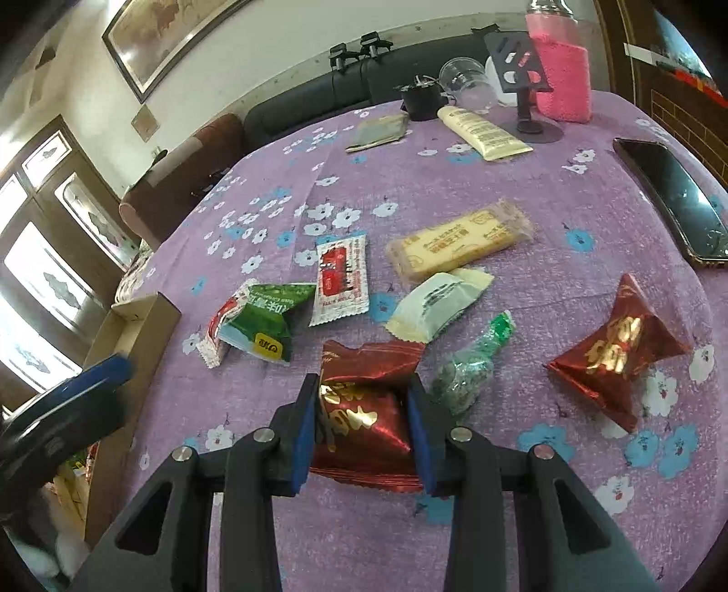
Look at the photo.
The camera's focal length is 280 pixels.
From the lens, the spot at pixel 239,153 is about 57 inches away.
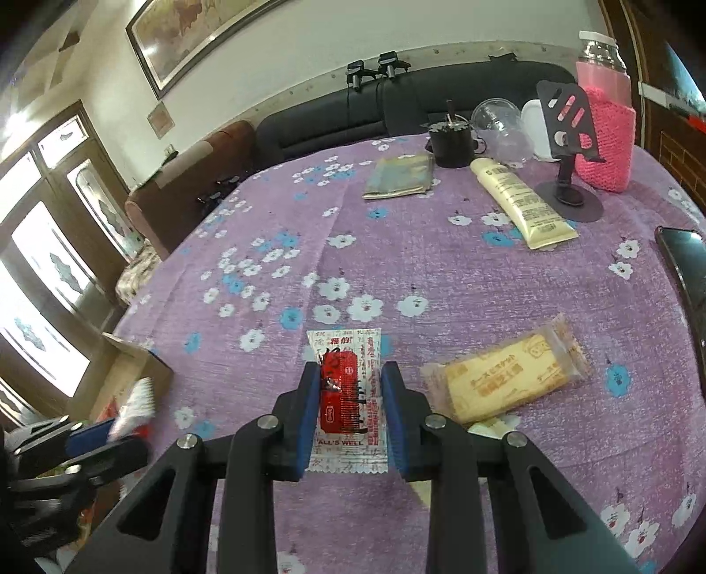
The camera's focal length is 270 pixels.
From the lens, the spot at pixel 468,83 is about 33 inches away.
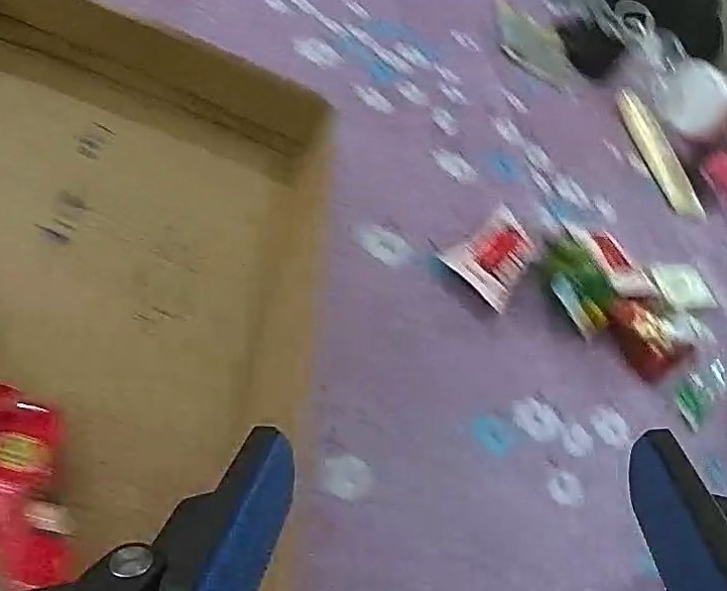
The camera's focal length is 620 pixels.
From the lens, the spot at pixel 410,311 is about 11 inches away.
